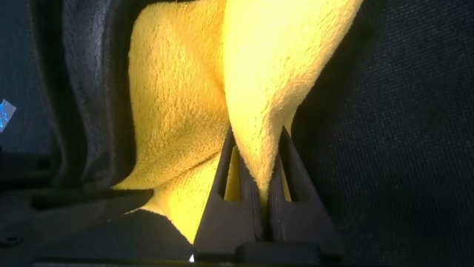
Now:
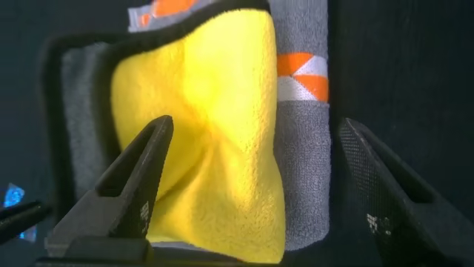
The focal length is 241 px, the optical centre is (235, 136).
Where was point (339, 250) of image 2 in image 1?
out of view
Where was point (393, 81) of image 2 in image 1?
out of view
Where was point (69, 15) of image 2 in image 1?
out of view
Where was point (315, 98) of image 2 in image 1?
out of view
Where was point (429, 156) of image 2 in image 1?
out of view
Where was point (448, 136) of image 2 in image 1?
out of view
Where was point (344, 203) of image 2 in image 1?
out of view
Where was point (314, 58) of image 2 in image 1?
out of view
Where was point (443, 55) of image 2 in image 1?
out of view
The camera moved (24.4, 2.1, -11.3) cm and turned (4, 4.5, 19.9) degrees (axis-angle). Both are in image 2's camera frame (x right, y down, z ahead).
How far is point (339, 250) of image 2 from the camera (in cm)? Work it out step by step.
In image 1: out of view, so can't triangulate
Depth ~ 19.1 cm
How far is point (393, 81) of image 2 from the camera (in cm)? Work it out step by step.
In image 1: out of view, so can't triangulate
Depth ~ 18.4 cm
